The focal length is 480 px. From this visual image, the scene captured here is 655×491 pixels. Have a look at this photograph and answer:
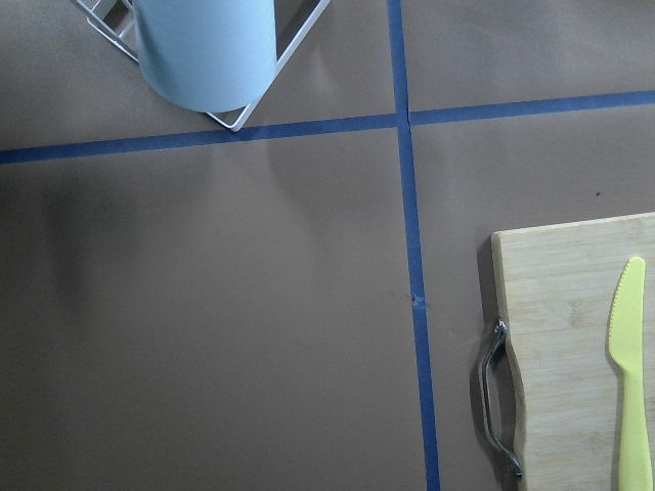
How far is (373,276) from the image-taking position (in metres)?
0.343

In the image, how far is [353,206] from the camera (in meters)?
0.343

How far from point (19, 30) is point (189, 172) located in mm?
163

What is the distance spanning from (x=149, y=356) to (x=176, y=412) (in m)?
0.045

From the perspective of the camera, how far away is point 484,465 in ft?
1.129

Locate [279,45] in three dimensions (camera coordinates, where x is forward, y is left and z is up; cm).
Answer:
(33.9, 3.4, 14.4)

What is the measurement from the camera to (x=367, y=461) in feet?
1.129

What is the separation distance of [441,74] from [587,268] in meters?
0.170

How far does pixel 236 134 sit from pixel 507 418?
0.283m

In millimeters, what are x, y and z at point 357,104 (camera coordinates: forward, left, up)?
(343, -21, 103)

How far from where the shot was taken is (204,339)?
34.3 cm

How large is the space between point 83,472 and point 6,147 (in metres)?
0.242

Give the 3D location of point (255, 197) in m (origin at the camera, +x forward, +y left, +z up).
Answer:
(0.344, 0.052, 0.036)

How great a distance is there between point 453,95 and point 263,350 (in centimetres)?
22.9

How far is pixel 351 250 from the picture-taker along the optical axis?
1.126 feet

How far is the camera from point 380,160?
34.3 centimetres

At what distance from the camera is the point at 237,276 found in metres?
0.343

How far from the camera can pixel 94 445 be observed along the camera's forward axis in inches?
13.49
